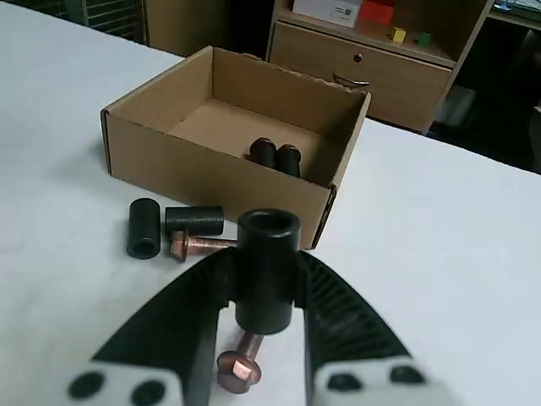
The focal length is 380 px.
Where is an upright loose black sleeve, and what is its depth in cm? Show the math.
Location: (144, 229)
Opposite edges: (128, 228), (160, 229)
Apparent size = √((160 - 128)² + (229 - 228)²) = 32 px
Actual size ≈ 1.8 cm
Distance = focal length × actual size / apparent size = 380 × 1.8 / 32 = 21.4 cm
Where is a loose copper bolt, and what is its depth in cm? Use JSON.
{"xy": [204, 244], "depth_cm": 22.7}
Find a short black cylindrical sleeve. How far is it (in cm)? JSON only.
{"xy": [268, 255], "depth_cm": 12.0}
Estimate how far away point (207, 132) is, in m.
0.343
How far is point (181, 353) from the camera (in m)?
0.084
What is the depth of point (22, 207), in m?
0.227
